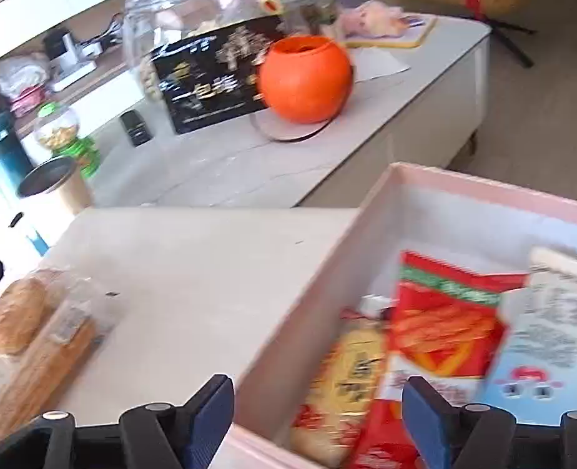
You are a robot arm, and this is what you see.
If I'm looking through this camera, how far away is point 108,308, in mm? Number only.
326
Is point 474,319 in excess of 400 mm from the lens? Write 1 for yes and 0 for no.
0
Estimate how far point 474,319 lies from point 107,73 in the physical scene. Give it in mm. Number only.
1944
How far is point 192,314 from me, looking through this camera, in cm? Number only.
31.6
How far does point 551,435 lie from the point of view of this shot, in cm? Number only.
7.7
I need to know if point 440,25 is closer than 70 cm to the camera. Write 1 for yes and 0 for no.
0
